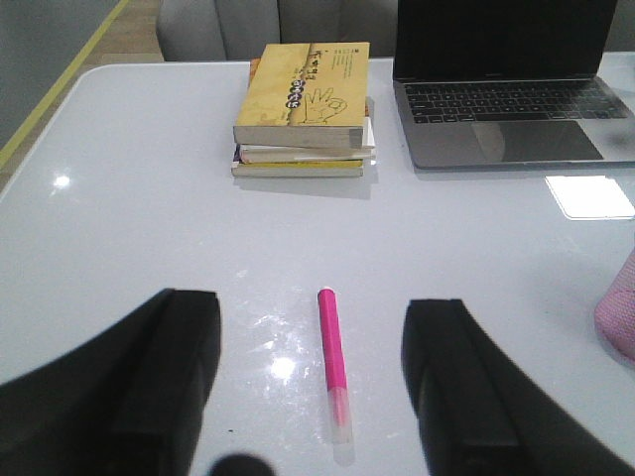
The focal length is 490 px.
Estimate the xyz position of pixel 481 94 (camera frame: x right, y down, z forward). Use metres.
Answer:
(0.229, -0.170, 0.686)

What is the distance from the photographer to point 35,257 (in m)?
0.488

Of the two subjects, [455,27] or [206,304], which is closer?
[206,304]

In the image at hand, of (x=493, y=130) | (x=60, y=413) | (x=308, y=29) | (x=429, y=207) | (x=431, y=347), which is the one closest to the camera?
(x=60, y=413)

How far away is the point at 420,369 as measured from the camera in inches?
3.74

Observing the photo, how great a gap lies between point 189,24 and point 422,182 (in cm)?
60.1

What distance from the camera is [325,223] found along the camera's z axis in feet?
1.698

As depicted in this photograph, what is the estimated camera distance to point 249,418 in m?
0.366

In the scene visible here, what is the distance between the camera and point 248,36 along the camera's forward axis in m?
1.015

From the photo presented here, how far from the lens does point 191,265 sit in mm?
478

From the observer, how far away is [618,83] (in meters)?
0.723

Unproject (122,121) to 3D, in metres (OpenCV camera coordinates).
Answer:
(-0.267, -0.129, 0.667)

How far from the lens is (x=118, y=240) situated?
50.3cm

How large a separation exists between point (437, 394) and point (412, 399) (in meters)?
0.020

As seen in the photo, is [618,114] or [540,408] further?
[618,114]

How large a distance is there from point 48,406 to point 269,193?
1.607ft

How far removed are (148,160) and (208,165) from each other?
7.7 cm

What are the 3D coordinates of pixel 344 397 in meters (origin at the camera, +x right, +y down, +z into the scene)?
(0.020, 0.138, 0.371)

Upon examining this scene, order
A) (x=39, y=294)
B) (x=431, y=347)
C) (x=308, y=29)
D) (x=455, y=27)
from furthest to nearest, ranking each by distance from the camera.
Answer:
(x=308, y=29)
(x=455, y=27)
(x=39, y=294)
(x=431, y=347)

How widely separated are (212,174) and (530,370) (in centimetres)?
39.2

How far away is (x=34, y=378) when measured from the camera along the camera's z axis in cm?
7.4

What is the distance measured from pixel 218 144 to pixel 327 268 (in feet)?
0.822

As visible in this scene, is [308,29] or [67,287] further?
[308,29]
